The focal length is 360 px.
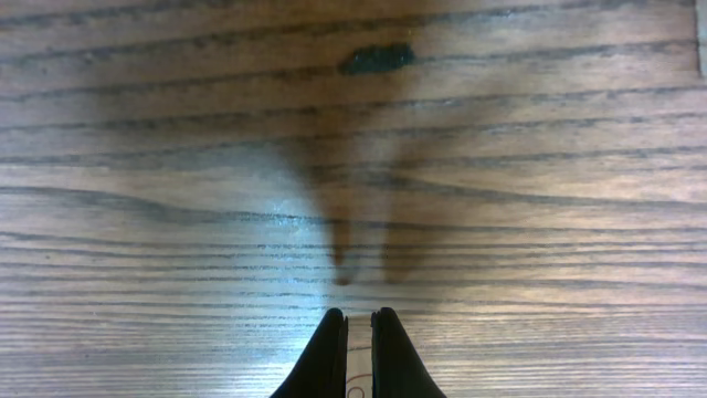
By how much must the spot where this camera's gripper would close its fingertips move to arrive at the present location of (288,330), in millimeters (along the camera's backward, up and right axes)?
(-21, -8, -20)

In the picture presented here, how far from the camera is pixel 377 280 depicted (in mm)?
102

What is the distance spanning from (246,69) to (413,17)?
0.031m

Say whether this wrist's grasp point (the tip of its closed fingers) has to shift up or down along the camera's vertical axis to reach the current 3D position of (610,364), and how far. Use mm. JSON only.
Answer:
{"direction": "down", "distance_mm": 31}

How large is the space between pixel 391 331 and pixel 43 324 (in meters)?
0.108

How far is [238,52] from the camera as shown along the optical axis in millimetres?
63

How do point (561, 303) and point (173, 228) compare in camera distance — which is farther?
point (561, 303)

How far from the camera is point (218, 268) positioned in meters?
0.097

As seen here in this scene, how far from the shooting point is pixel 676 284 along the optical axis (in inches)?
4.30

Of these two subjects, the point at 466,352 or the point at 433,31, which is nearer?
the point at 433,31

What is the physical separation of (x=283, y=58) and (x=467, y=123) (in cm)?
3.8

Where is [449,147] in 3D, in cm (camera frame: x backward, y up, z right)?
(-7.6, 1.1, 2.0)

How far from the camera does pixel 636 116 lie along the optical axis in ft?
0.241

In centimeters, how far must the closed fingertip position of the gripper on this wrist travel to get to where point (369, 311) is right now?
1.7

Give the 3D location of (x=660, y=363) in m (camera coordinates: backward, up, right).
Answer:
(-0.141, -0.064, 0.121)

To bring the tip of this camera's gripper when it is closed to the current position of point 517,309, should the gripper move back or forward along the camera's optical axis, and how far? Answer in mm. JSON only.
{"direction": "forward", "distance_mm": 18}

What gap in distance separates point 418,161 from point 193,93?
0.047 meters

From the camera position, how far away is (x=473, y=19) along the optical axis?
61 mm

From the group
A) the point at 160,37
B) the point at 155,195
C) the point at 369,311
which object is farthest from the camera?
the point at 369,311

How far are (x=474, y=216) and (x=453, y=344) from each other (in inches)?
2.33

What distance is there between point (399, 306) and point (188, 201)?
6.7cm

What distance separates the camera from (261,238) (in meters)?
0.090

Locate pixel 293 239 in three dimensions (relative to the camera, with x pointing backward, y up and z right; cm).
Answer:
(-9.1, -1.0, -1.6)

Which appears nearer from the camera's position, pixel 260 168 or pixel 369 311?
pixel 260 168

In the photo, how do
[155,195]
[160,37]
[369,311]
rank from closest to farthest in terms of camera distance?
1. [160,37]
2. [155,195]
3. [369,311]

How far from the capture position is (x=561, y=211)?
89 millimetres

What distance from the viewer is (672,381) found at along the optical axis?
0.151 metres
